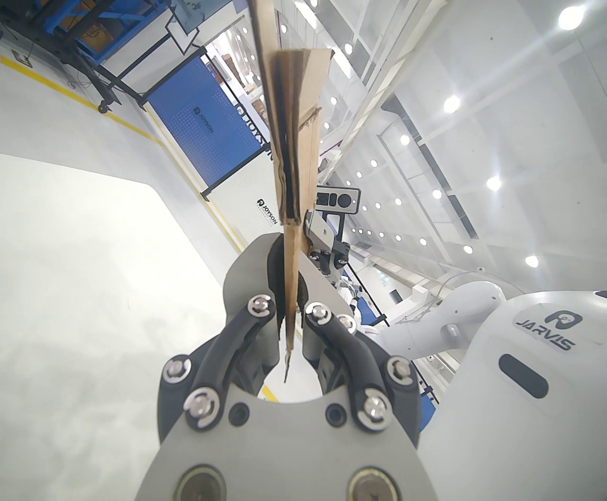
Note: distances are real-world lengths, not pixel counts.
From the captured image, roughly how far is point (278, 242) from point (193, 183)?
3.359m

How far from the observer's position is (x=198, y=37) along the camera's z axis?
2.571 m

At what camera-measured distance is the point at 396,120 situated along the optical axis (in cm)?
495.5

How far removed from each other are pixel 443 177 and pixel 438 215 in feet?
3.455

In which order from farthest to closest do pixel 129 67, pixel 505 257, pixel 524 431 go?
1. pixel 505 257
2. pixel 129 67
3. pixel 524 431

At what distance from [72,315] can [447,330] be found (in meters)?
0.634

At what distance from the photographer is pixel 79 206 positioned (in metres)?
0.395

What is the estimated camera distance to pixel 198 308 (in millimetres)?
561

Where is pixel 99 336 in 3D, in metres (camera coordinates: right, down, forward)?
(-0.268, 0.116, 0.304)

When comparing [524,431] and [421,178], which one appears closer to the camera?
[524,431]

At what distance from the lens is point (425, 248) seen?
22.420 ft

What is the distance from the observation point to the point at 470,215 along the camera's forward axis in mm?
4815

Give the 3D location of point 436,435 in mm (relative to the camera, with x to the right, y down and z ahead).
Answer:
(206, 255, 300)

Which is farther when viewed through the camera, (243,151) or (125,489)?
(243,151)

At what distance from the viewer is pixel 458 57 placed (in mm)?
3167

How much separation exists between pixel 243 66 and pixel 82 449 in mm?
6440

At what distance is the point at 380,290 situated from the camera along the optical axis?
6800 millimetres

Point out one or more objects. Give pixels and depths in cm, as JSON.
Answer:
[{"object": "carton", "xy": [294, 118], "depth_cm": 6.5}, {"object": "table", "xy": [86, 246], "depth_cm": 36.5}]
